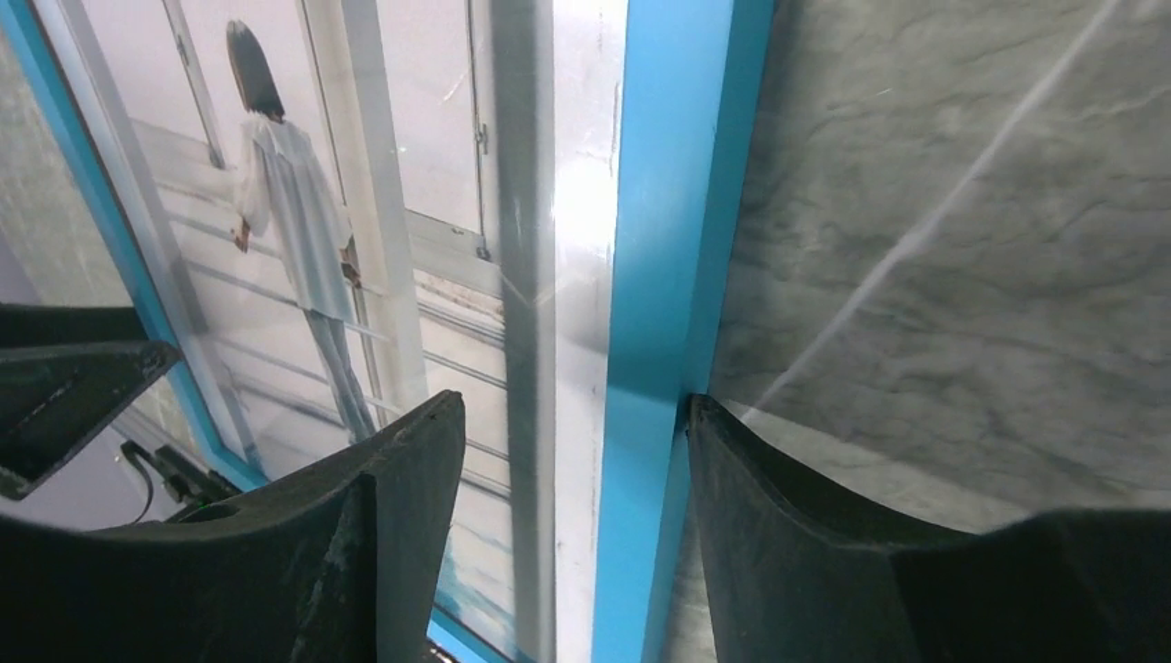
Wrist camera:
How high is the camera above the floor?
Around 12.1 cm
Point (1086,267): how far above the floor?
Around 0.0 cm
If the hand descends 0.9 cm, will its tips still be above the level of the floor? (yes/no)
Yes
